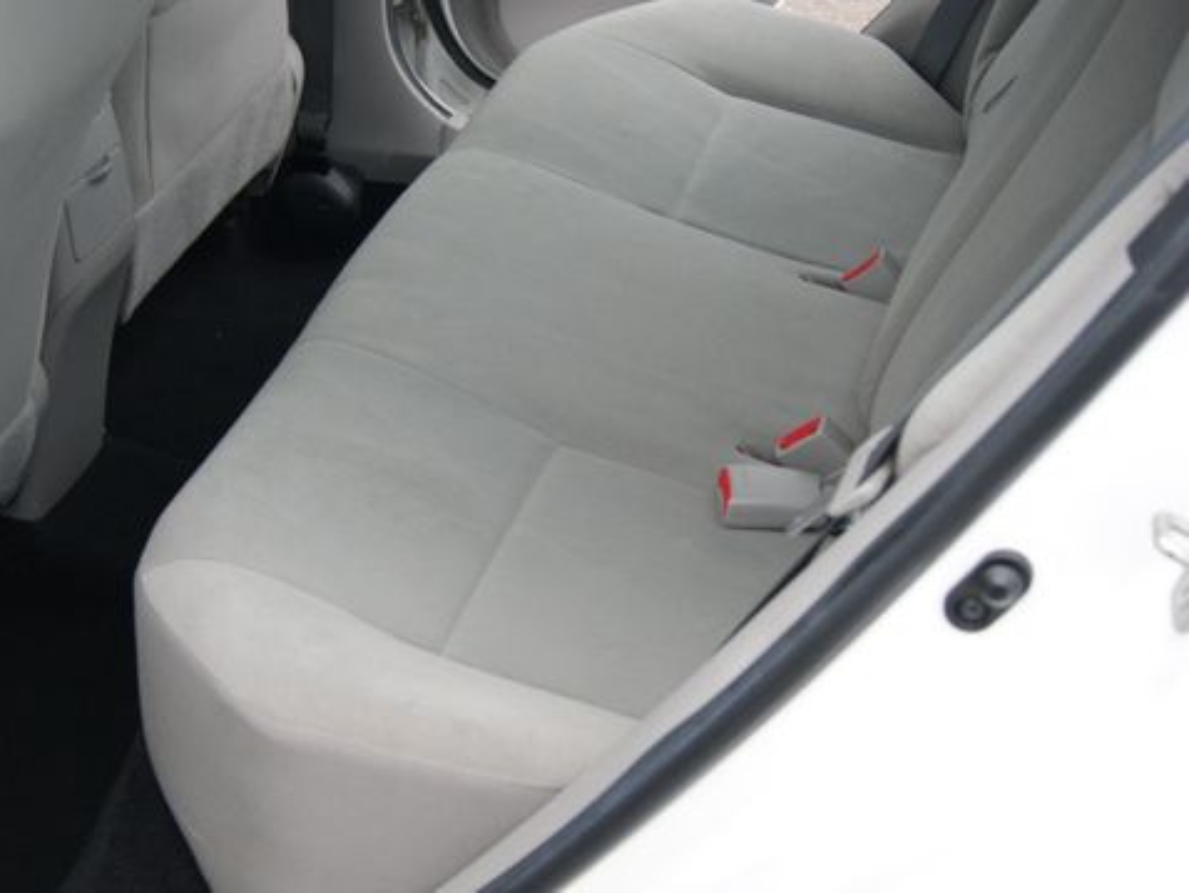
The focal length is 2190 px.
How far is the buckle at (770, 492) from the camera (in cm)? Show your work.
Edge pixels: (716, 493), (824, 498)
Real size ≈ 8.7 cm
Apparent size = √((824 − 716)² + (498 − 493)²) = 108 px
Distance from the camera = focal length × real size ÷ apparent size = 2190 × 8.7 ÷ 108 = 176.4 cm
